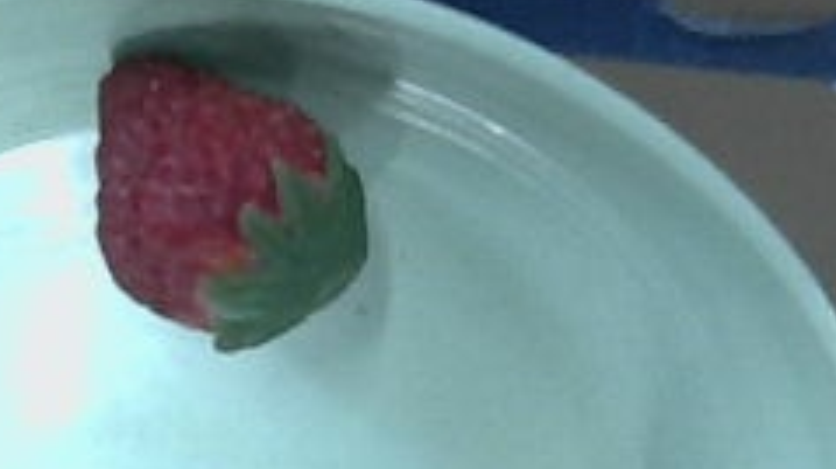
**To reach the plate at pixel (585, 404) from the image centre, should the gripper move away from or towards the image's right edge?**
Towards

**Would turning the camera to the right make the strawberry at pixel (236, 236) drift toward the edge of the frame?**
Yes

**If you cut the picture in two and binned the half without the part of the plate at pixel (585, 404), which half, right or left, did you bin?**
Left

